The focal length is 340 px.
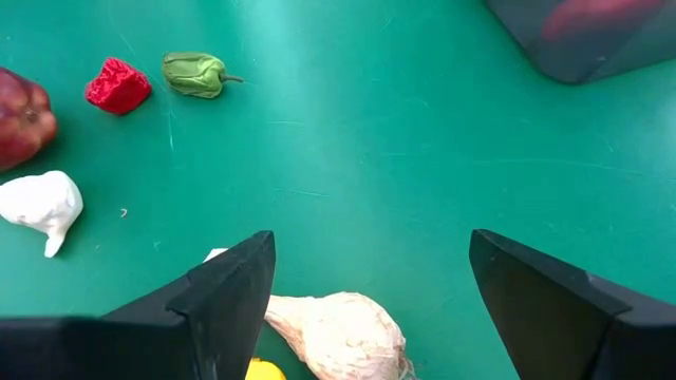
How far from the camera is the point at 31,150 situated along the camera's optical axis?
0.632ft

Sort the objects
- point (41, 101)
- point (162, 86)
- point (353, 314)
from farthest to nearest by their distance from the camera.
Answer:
point (162, 86) → point (41, 101) → point (353, 314)

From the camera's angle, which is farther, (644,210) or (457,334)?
(644,210)

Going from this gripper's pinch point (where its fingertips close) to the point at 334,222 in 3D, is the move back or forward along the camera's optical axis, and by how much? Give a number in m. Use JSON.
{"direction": "forward", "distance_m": 0.086}

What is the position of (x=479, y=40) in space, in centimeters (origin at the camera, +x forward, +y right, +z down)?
(25.6, 10.6, -11.3)

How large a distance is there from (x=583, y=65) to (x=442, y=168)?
11.8 centimetres

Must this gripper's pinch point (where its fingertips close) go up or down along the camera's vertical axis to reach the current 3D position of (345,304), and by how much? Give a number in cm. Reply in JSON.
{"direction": "down", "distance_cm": 2.9}

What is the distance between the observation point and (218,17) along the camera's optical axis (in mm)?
261

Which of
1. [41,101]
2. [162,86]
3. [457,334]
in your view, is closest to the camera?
[457,334]

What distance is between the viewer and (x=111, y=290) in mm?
177

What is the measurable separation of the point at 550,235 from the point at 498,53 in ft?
0.456

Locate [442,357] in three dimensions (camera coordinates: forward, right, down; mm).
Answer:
(168, 51, 81)

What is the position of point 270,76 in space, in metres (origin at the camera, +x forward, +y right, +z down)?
(0.238, -0.046, -0.080)

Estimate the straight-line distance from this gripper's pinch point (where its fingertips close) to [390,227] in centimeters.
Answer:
8.8

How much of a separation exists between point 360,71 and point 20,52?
24.2cm

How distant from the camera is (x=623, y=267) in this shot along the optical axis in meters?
0.188

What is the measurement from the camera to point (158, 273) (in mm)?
181

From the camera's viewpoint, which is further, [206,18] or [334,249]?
[206,18]

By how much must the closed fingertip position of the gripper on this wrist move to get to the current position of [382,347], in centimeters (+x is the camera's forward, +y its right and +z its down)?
(2.4, 0.7, 4.2)

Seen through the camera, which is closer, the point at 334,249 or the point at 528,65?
the point at 334,249

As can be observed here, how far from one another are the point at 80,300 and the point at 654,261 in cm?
30.9

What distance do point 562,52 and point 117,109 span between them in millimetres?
288

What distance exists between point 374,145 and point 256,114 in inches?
3.14

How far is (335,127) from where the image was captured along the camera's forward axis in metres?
0.222

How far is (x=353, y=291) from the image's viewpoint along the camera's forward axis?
7.09 inches

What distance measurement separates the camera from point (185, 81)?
8.51 inches

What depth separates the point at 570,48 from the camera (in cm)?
21.9
